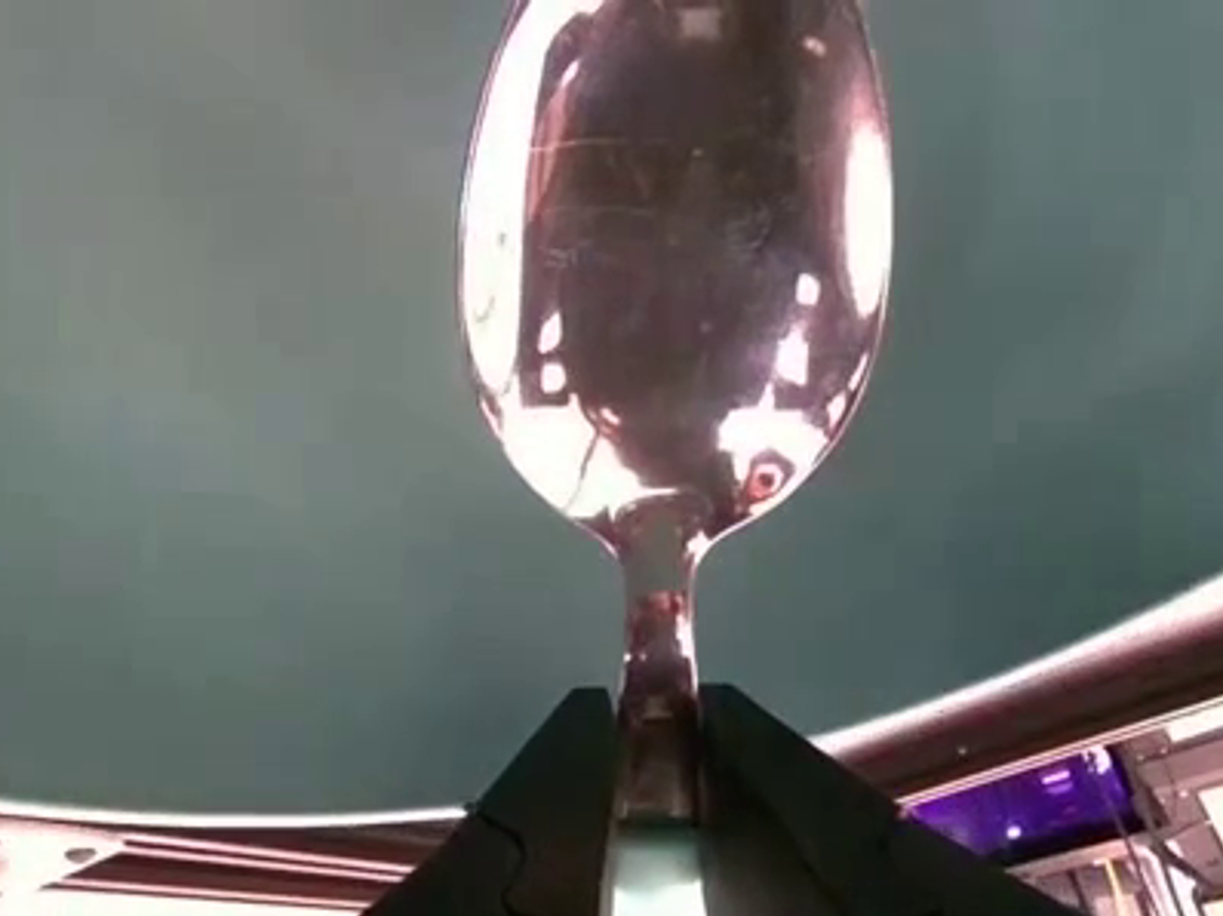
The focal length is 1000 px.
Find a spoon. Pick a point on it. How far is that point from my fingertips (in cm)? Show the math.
Where the fingertips would meet: at (650, 727), depth ≈ 10.9 cm
Spoon: at (677, 195), depth ≈ 9.5 cm
Forward = object depth - fingertip depth = 9.5 - 10.9 = -1.4 cm
Right of the fingertips ≈ 0.1 cm
Down from the fingertips ≈ -5.3 cm
Total distance = sqrt(forward^2 + right^2 + down^2) = sqrt((-1.4)^2 + 0.1^2 + (-5.3)^2) = 5.5 cm
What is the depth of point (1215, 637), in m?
0.384
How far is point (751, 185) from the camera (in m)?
0.095
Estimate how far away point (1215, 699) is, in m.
0.386
